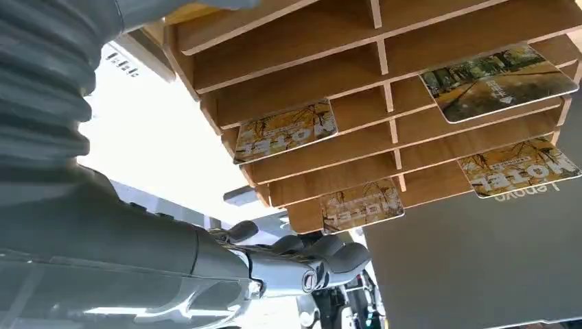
Relative to the camera, the spot at pixel <447, 232> is deeper than the spot at pixel <310, 46> by 16.7cm.
As the crow flies, the spot at pixel <506, 162> to the spot at pixel <541, 260> is 16.5cm.
The spot at pixel <541, 260> sits 28.5cm from the camera.
Given the spot at pixel <544, 126> and the spot at pixel <481, 236>, the farther one from the lens is the spot at pixel <481, 236>.
